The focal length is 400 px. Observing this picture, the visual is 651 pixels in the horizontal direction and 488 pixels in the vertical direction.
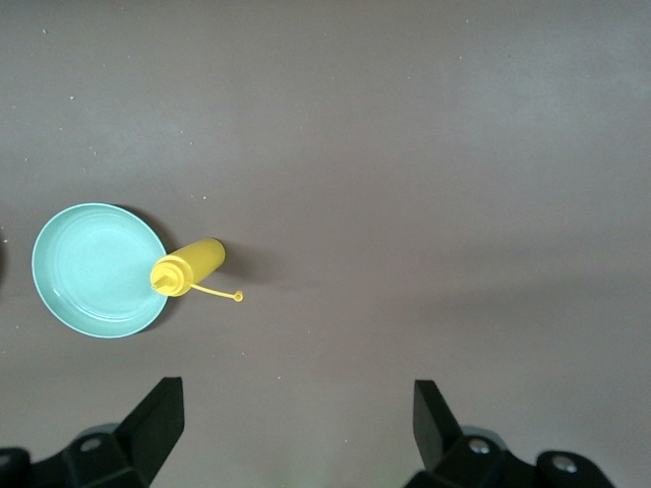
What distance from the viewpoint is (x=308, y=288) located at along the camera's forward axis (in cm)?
57.9

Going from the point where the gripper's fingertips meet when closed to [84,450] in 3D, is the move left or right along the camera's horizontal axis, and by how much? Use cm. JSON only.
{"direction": "left", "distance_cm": 5.3}

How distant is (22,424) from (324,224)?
0.584 m

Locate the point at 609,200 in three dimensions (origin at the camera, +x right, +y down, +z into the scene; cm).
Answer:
(39.8, -6.3, 55.1)

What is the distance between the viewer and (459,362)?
597mm

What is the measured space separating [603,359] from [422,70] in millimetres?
506

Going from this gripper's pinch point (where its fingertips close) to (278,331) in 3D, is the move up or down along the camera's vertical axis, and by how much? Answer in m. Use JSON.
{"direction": "down", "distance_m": 0.070}

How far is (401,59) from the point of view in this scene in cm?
52.2

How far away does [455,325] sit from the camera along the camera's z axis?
587 millimetres

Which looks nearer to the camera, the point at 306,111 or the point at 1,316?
the point at 306,111

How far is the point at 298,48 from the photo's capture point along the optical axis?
52.2 cm

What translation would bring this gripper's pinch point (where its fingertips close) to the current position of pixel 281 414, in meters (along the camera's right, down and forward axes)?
(-0.063, 0.206, 0.454)

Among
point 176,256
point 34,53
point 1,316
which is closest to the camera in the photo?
point 176,256

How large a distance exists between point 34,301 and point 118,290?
13.7cm

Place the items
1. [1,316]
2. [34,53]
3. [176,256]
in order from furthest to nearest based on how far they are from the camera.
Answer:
1. [1,316]
2. [34,53]
3. [176,256]

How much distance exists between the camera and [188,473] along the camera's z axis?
2.099ft

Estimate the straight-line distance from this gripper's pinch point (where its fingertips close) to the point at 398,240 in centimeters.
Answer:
42.2

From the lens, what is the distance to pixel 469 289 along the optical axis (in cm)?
57.7

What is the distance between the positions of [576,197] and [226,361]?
56.5 centimetres

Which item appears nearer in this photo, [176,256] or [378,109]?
[176,256]

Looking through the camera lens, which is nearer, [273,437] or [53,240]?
[53,240]

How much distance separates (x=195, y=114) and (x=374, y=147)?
0.821ft

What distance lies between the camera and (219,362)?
1.980 feet

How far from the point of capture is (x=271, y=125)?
21.24 inches

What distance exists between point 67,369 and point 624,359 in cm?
85.7

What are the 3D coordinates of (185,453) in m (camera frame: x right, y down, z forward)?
(-0.231, 0.339, 0.634)

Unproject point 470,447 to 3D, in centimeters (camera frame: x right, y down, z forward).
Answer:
(3.8, 5.4, 10.3)
